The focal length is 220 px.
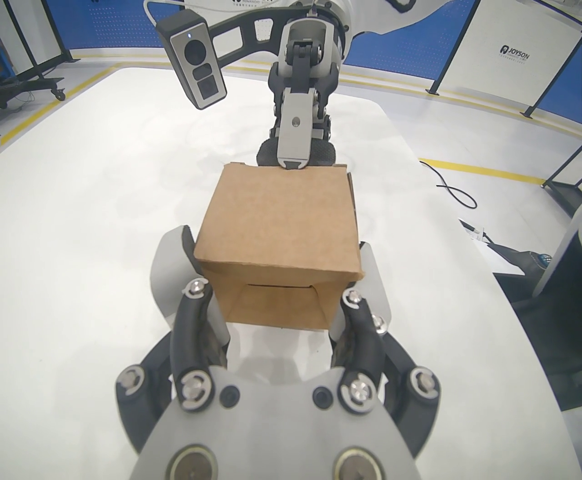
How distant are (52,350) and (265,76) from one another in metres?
2.89

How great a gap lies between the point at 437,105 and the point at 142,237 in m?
3.21

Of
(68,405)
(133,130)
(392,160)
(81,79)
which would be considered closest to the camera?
(68,405)

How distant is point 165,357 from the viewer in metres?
0.08

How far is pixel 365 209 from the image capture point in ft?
0.85

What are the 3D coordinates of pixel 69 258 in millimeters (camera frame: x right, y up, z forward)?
(-175, -12, 173)

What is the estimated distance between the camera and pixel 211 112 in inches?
14.17

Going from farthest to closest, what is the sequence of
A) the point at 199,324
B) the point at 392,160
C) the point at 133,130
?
the point at 392,160 > the point at 133,130 > the point at 199,324

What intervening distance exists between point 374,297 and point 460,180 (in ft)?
6.11

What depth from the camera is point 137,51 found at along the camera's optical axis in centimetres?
230.8

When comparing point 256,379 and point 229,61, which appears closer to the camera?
point 256,379

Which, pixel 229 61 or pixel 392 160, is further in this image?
pixel 392 160

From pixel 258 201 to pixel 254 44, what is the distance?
0.19 m

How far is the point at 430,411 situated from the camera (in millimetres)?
62

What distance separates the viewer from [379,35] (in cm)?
218.8

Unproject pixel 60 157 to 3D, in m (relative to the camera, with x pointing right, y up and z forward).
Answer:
(-0.270, 0.107, 0.250)

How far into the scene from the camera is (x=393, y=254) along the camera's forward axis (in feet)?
0.72

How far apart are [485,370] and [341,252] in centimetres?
17.6

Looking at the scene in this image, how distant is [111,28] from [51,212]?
3398 mm

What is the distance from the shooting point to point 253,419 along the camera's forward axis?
53mm

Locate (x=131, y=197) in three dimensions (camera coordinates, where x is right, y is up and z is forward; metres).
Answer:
(-0.155, 0.049, 0.224)

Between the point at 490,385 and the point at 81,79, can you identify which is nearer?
the point at 490,385

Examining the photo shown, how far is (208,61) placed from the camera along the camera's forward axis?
6.95 inches
